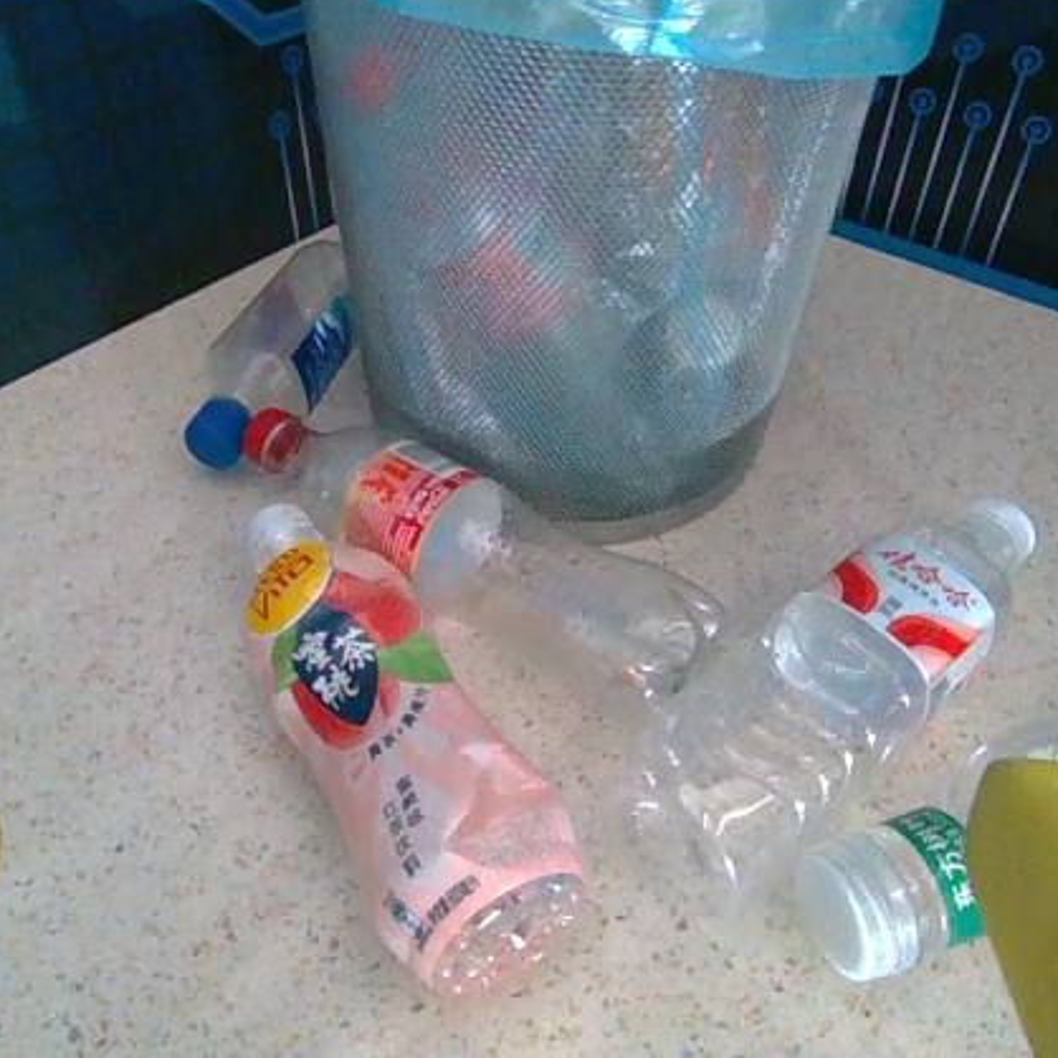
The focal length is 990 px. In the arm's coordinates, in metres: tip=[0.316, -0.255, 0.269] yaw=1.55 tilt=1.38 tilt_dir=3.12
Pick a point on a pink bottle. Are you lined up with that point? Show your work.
Pink bottle: pixel (413, 783)
Where the gripper would land, going straight down: below the picture
Gap right in the picture ≈ -0.022 m
Gap up in the picture ≈ 0.128 m
Picture right, in the arm's axes = (cos(yaw), sin(yaw)) = (cos(1.55), sin(1.55)) = (0.021, 1.000)
Picture up, in the arm's axes = (-sin(yaw), cos(yaw)) = (-1.000, 0.021)
Move = gap right * picture right + gap up * picture up = -0.022 * (0.021, 1.000) + 0.128 * (-1.000, 0.021) = (-0.128, -0.019) m
Goal = tip + move = (0.316, -0.255) + (-0.128, -0.019) = (0.188, -0.274) m
Length of the move = sqrt((-0.128)^2 + (-0.019)^2) = 0.129 m
Lined up (within 0.02 m)? 0.129 >= 0.02, so no
